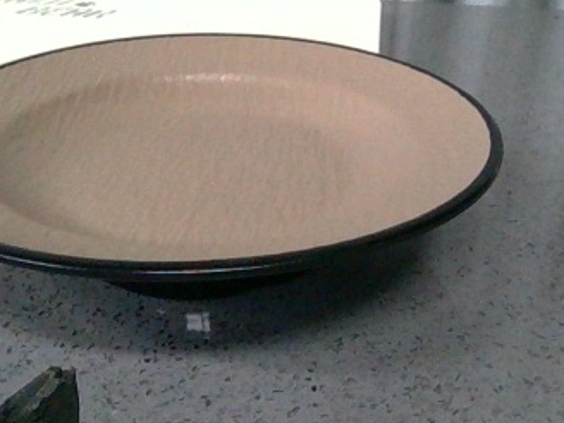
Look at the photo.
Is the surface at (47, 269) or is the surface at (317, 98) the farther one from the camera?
the surface at (317, 98)

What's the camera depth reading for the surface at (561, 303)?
about 24.7 centimetres

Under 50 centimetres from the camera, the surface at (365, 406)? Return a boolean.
true

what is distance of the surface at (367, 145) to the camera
about 29.4 centimetres

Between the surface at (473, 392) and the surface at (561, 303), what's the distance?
about 6.4 centimetres

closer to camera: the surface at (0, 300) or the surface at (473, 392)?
the surface at (473, 392)

